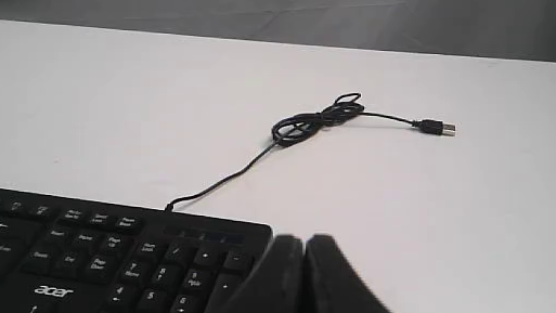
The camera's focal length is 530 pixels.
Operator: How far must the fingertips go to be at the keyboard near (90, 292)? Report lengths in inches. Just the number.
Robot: 8.9
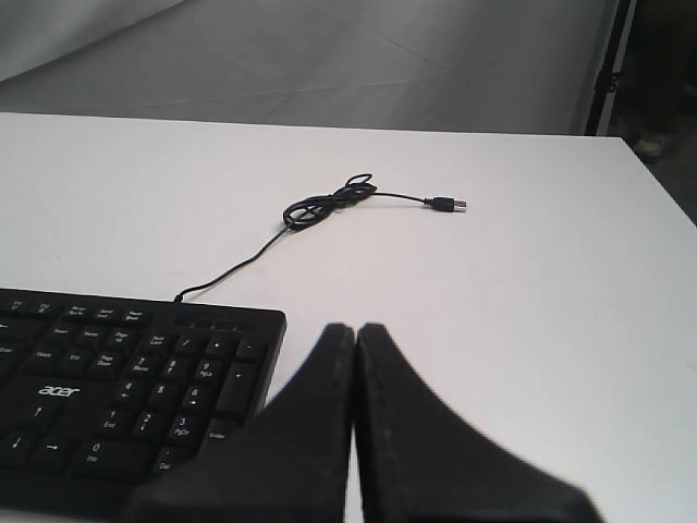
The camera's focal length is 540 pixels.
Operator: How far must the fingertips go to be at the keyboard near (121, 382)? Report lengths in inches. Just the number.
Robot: 9.0
